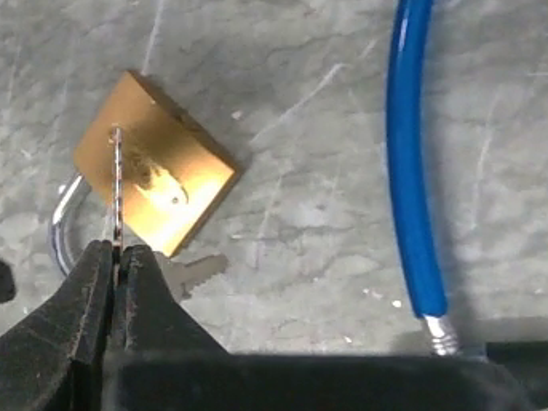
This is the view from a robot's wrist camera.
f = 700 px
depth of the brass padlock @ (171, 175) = 28.3 centimeters.
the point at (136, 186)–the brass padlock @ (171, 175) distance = 1.8 centimeters.
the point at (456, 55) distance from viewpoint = 25.4 centimeters.
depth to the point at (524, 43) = 24.6 centimeters.
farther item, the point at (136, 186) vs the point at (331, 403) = The point at (136, 186).
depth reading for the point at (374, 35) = 26.3 centimeters.
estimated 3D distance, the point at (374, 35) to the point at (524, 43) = 5.0 centimeters.
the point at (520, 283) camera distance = 25.6 centimeters.
